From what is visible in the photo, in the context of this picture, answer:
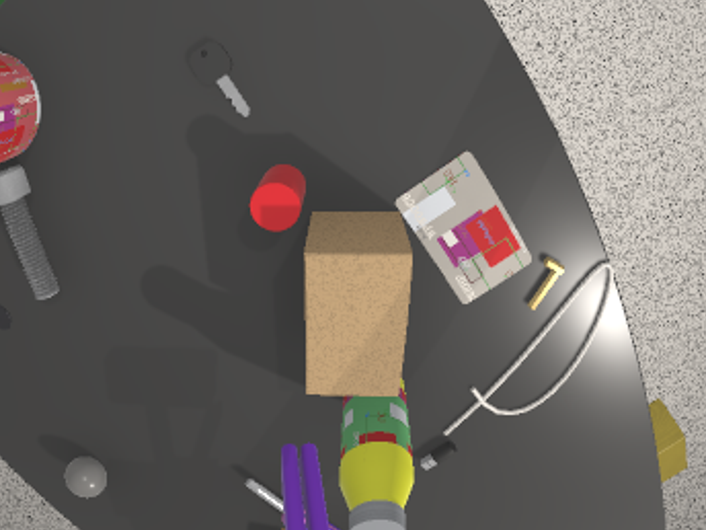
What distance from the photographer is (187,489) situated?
0.40m

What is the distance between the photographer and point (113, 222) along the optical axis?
0.29 m

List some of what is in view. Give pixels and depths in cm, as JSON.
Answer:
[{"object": "bottle", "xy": [376, 469], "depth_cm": 25.1}, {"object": "bolt", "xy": [21, 226], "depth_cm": 26.7}, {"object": "card", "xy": [464, 229], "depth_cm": 29.3}, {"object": "hex key", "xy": [546, 282], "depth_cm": 30.6}, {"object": "box", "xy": [356, 303], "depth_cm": 24.2}, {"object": "cylinder", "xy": [278, 198], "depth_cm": 24.2}]

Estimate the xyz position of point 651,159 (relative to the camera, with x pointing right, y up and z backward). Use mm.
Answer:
(820, 257, -1139)

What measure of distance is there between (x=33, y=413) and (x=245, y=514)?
220 millimetres

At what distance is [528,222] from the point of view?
0.962ft

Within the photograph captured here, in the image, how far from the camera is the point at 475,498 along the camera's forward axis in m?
0.40

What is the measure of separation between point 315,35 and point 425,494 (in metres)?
0.37

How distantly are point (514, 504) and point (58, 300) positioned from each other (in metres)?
0.43

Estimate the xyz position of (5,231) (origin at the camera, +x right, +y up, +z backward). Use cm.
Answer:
(-25.1, 2.1, -29.0)

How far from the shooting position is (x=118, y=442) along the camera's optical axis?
1.235ft

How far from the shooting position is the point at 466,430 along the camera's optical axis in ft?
1.20

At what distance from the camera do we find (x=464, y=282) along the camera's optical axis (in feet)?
1.01

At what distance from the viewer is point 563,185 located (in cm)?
28.3
